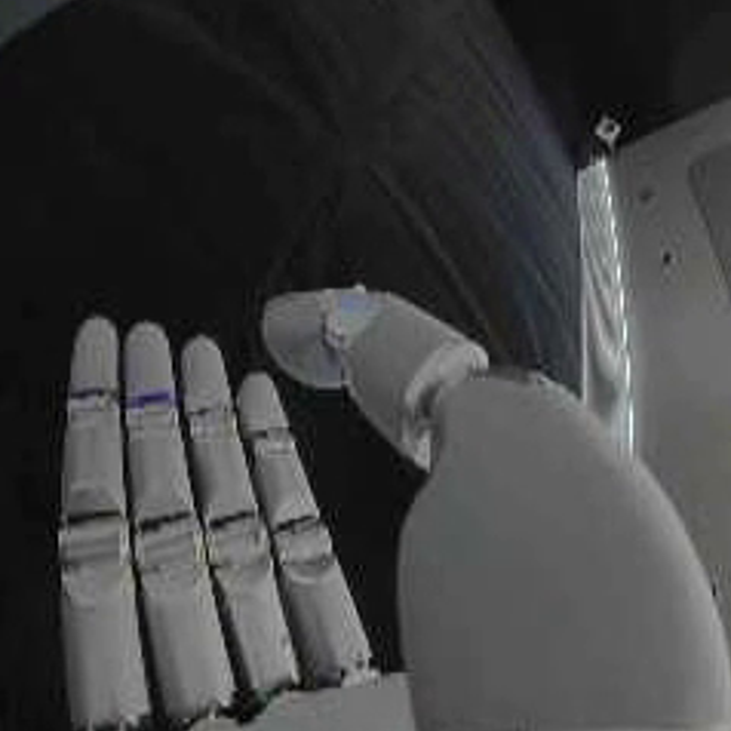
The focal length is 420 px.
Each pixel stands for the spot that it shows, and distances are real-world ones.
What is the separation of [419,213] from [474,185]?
0.387 metres

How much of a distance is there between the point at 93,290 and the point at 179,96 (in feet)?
1.102

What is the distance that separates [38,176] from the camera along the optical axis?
18.11 inches

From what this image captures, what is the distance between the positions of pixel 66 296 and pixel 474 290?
100.3 centimetres

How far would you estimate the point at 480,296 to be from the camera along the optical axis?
1190 millimetres

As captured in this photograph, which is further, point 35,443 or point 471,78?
point 471,78

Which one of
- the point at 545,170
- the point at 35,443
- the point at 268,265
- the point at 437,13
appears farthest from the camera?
the point at 545,170

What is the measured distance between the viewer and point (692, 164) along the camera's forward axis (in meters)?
1.888

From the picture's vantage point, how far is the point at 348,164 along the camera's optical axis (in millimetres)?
914

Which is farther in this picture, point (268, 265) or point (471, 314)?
point (471, 314)

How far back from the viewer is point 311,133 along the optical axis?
33.49 inches

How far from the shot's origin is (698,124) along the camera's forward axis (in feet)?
6.495

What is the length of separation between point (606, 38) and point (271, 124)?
8.242 ft

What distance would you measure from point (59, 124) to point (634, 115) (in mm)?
3087

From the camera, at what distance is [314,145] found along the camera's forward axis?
85.1 centimetres

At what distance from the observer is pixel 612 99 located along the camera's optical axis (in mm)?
2333

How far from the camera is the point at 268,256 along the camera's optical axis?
711 mm

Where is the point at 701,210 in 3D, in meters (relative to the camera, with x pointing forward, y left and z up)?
(1.703, -1.731, 0.716)

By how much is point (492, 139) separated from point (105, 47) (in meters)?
1.394

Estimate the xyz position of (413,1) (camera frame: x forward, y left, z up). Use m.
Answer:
(1.389, -0.170, 1.129)

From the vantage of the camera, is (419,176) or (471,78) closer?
(419,176)

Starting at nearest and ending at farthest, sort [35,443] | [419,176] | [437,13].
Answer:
[35,443] → [419,176] → [437,13]

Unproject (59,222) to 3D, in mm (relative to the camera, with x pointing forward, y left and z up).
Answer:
(473, 416, 170)
